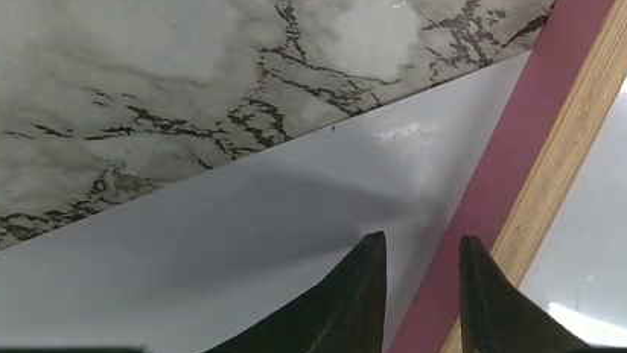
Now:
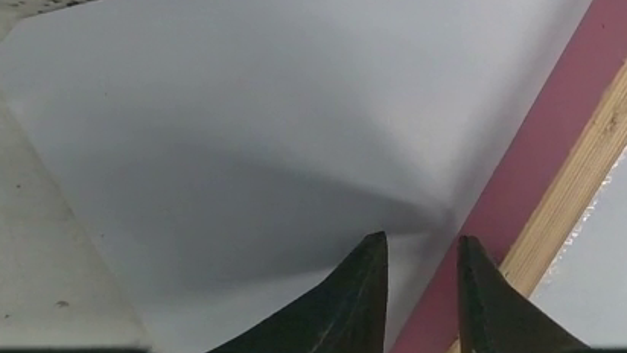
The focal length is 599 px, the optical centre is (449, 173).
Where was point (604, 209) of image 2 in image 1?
hidden
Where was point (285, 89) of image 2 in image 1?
[192, 279]
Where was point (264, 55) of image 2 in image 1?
[169, 255]
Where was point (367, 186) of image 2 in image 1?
hidden
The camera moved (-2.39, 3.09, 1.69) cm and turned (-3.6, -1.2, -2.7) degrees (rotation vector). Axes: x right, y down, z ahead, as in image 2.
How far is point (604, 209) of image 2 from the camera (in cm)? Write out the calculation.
Match in image 1: hidden, so can't triangulate
Depth by eye ≈ 18.5 cm
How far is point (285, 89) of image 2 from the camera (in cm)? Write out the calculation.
Match in image 1: (192, 279)
Lens distortion: small
Without the rotation = (192, 279) rotated by (3.6, 1.2, 2.7) degrees = (205, 228)
Shift in y = 228 - 89 = 139 px
Pixels from centre = 228 - 173 = 55 px
Depth = (focal length * move down - pixels from centre * move ahead) / shift = (599 * 3.09 - 55 * 1.69) / 139 = (1850.91 - 92.95) / 139 = 1757.96 / 139 = 12.6 cm
